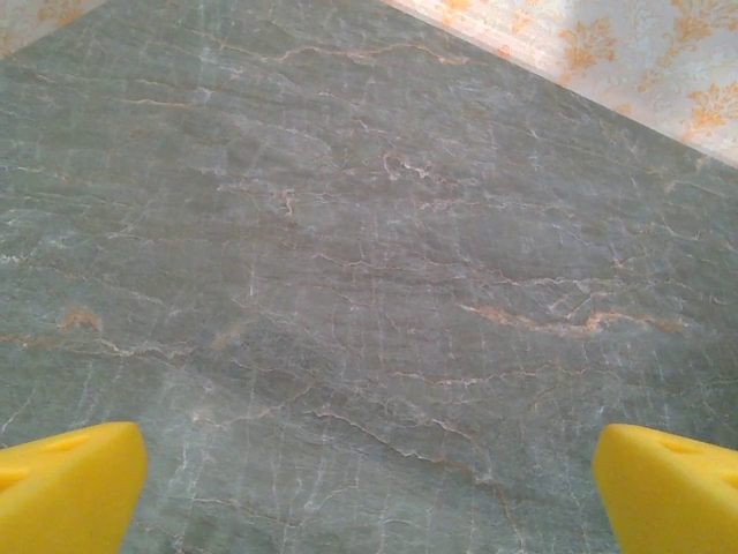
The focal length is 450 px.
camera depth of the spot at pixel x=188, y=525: 197 millimeters.
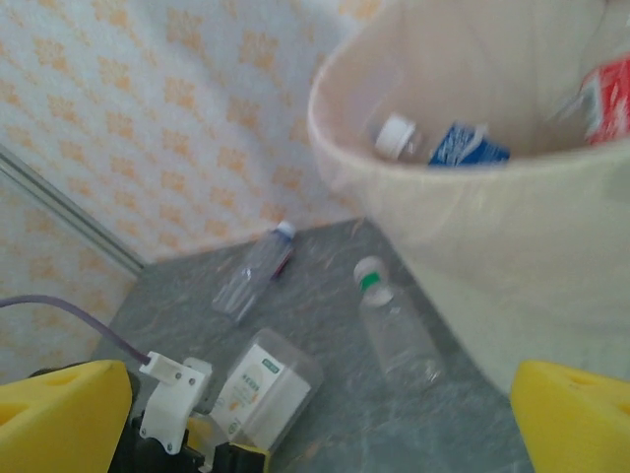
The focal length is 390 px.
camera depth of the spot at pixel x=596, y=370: 214 millimeters.
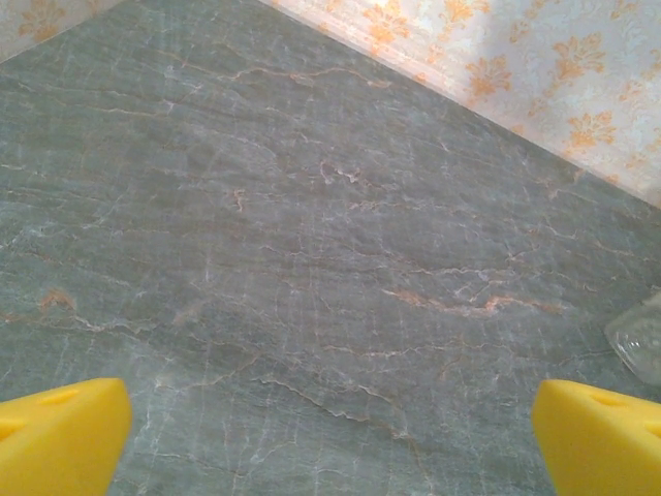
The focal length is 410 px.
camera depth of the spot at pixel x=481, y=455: 264 millimeters.
